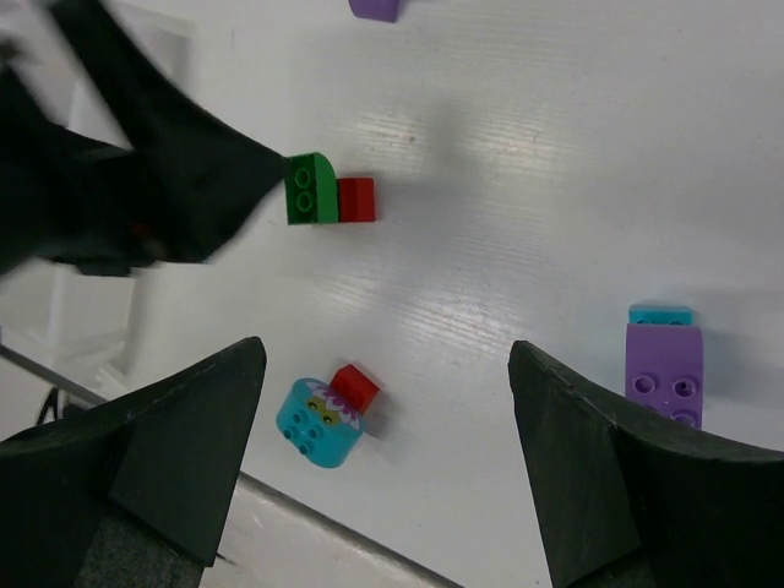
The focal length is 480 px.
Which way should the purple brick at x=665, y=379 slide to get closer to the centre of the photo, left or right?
left
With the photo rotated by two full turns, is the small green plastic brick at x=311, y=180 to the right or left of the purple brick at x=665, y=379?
left
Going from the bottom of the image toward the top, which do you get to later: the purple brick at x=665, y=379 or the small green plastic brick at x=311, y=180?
the small green plastic brick
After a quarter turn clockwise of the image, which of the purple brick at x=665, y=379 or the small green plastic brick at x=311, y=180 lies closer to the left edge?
the purple brick
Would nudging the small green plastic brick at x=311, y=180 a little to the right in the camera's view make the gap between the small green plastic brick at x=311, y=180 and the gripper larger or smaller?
smaller
